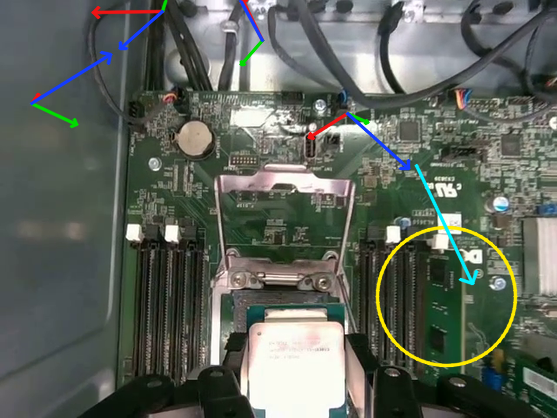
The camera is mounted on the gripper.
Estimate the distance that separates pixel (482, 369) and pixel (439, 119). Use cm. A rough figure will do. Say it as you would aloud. fourteen centimetres
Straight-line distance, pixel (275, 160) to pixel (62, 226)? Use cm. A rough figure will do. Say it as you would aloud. eleven centimetres
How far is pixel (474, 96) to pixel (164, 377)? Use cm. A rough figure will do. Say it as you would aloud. twenty-one centimetres
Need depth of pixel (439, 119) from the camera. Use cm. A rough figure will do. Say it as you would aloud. twenty centimetres
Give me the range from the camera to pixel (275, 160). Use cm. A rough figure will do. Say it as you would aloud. twenty centimetres
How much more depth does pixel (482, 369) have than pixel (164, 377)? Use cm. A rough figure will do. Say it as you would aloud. eight centimetres
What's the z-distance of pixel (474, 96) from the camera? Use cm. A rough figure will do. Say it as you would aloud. twenty centimetres
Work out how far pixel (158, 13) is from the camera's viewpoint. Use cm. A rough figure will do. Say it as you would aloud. twenty-two centimetres
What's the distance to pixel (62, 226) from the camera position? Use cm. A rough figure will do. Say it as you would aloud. fifteen centimetres
